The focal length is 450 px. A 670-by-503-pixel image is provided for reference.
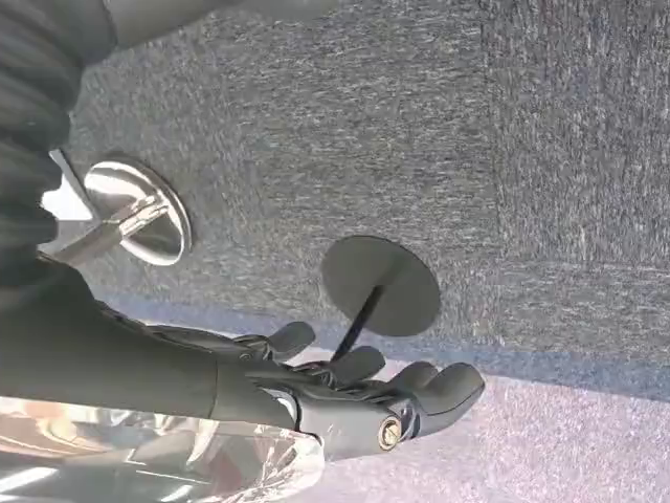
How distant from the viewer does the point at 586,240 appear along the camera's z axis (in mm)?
583

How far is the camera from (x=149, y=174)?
86.0 cm

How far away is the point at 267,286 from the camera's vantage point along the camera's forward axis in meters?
0.897

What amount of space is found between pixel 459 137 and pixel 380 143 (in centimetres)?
11.0

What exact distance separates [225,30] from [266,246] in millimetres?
360

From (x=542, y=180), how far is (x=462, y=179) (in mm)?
103

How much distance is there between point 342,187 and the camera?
2.281 ft

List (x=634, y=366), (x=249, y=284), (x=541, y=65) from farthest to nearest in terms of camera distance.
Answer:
1. (x=249, y=284)
2. (x=634, y=366)
3. (x=541, y=65)

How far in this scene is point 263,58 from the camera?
629 mm

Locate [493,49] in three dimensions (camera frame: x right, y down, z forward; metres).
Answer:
(0.181, -0.230, 0.505)

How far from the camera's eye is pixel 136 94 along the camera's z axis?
2.485 ft

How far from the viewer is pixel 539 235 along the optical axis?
0.607m

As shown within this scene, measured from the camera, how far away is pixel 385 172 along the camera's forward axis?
0.651m

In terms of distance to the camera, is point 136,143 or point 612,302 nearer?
point 612,302

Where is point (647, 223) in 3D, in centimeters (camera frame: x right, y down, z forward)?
(39.1, -3.5, 53.9)

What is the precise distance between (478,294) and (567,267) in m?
0.141

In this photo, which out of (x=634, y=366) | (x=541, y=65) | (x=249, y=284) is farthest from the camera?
(x=249, y=284)

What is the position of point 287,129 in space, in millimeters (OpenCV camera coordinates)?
(-69, -181, 678)

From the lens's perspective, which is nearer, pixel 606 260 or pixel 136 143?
pixel 606 260

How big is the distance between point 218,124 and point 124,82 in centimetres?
17.7

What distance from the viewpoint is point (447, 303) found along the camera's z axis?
0.741 m

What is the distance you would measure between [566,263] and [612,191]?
0.122 metres
